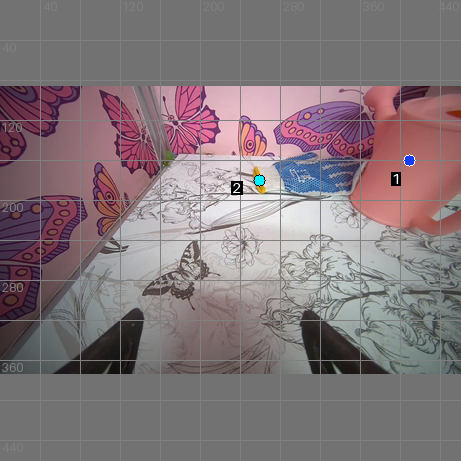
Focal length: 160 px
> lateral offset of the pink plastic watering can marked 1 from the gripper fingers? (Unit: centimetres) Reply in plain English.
Roughly 20.6 centimeters to the right for the pink plastic watering can marked 1.
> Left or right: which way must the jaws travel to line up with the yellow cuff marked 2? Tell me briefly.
Right!
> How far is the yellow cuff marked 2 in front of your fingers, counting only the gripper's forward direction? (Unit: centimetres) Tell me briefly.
24.2 centimeters ahead.
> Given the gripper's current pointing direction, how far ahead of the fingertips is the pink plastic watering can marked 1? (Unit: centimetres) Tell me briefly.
12.8 centimeters in the pointing direction.
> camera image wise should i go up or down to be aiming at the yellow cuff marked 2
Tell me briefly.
Direction: up.
